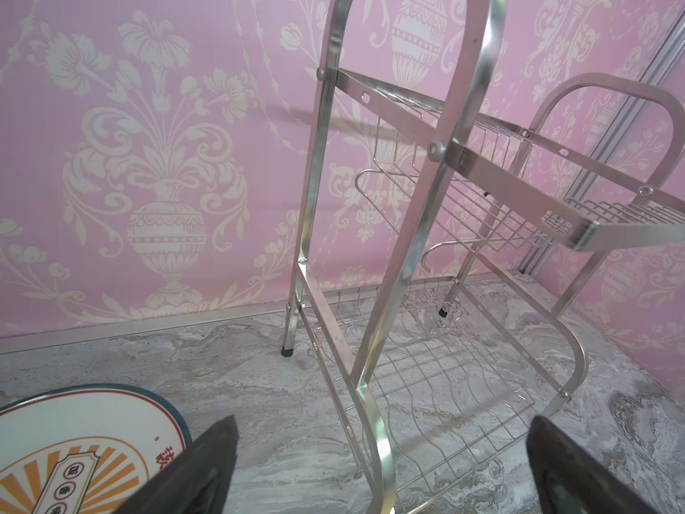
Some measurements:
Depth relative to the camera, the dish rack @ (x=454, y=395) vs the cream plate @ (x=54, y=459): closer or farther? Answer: Farther.
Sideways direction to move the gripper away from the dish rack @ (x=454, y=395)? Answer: Left.
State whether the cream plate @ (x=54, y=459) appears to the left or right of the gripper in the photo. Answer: Left.
